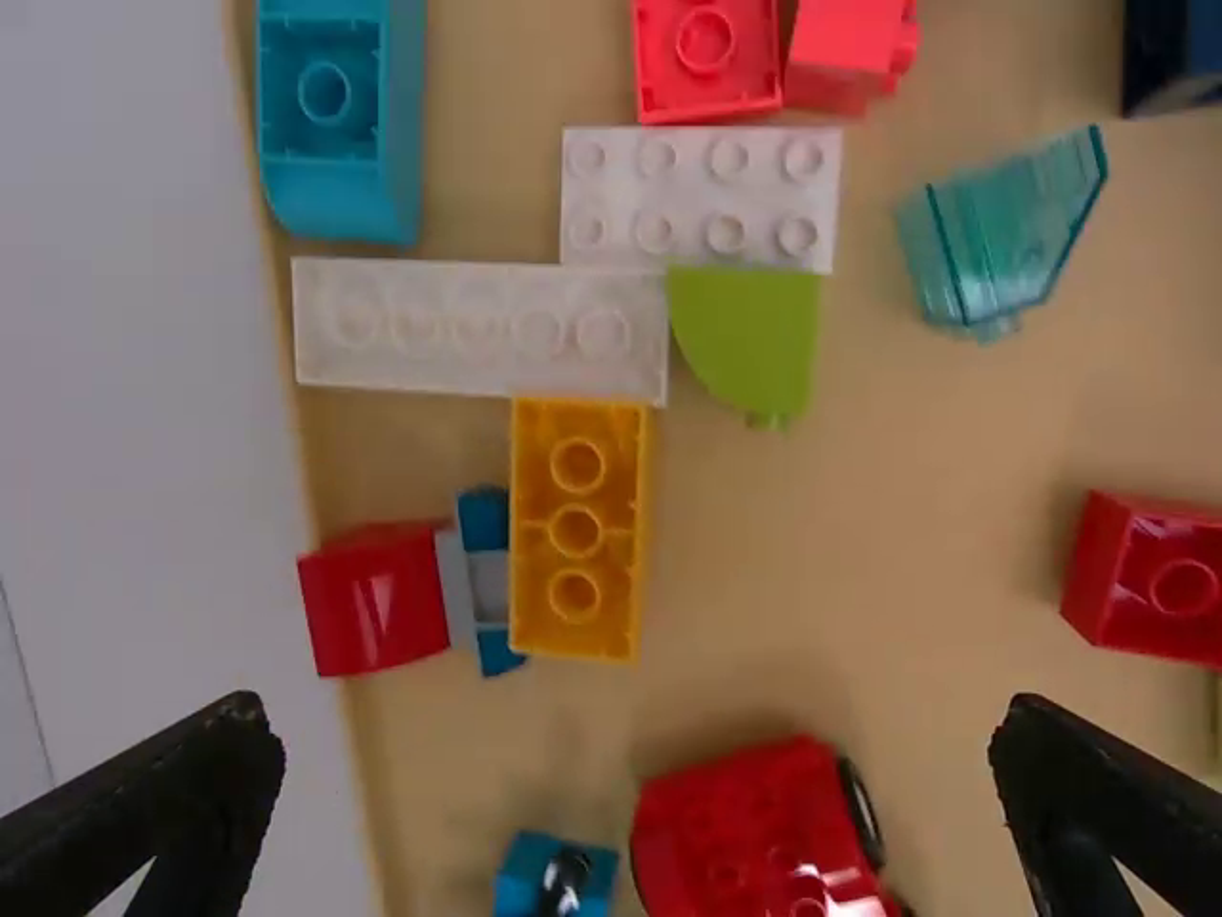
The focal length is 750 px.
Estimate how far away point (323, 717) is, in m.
0.233
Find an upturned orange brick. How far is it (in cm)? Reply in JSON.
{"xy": [579, 530], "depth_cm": 18.5}
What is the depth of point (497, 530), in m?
0.194
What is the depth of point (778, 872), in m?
0.184
